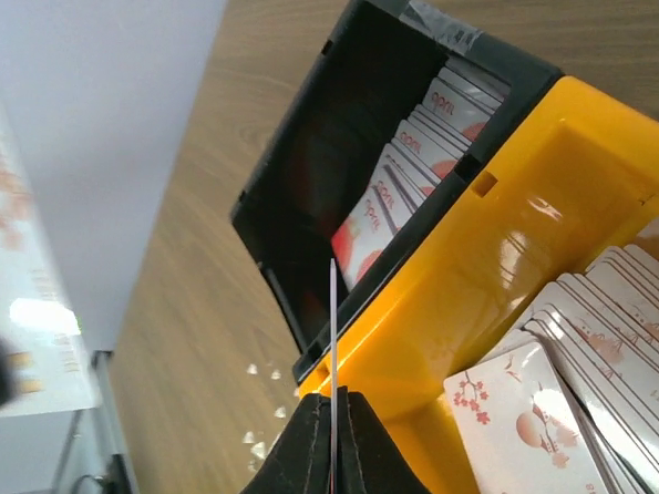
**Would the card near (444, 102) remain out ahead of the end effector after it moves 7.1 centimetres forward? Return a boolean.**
True

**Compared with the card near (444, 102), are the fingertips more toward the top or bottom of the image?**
The fingertips are nearer the bottom of the image than the card near (444, 102).

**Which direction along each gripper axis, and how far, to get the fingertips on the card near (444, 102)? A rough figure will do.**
In the gripper frame, the offset from the fingertips to the card near (444, 102) is 2 inches right, 2 inches up and 6 inches forward.

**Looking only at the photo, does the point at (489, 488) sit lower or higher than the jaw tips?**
In the photo, the point at (489, 488) appears lower than the jaw tips.

